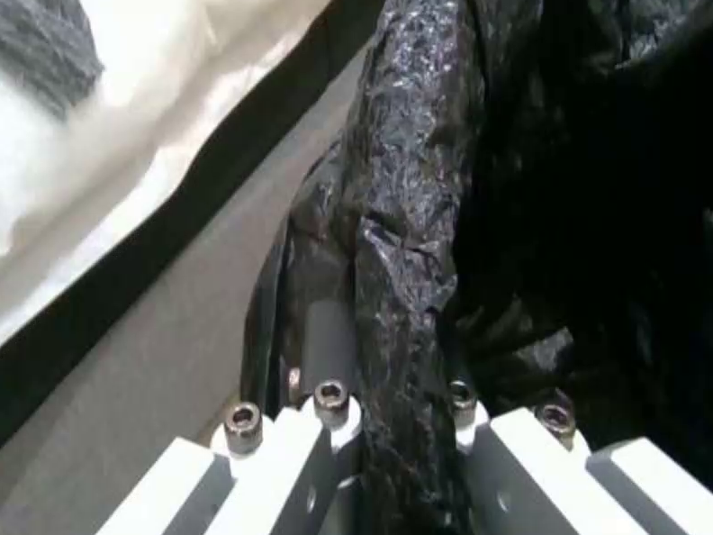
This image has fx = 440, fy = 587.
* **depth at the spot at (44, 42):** 194 millimetres
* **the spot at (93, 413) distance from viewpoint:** 348 millimetres
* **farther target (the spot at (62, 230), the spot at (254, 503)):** the spot at (62, 230)
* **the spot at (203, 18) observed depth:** 291 millimetres
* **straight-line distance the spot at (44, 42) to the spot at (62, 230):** 78 millimetres
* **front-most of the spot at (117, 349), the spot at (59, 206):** the spot at (59, 206)
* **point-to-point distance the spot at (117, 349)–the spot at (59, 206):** 155 millimetres
